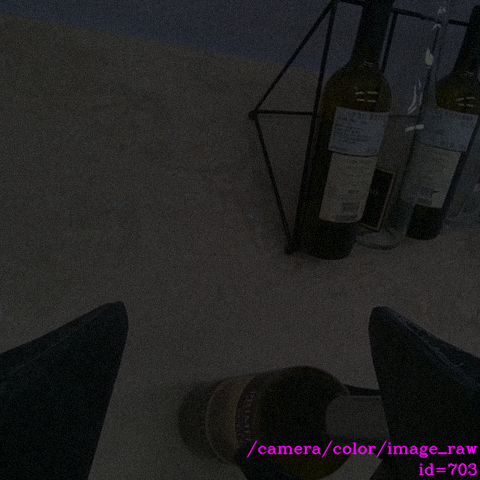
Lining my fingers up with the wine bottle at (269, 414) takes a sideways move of 0.8 centimetres right.
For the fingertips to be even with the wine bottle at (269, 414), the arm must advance 2.3 centimetres.
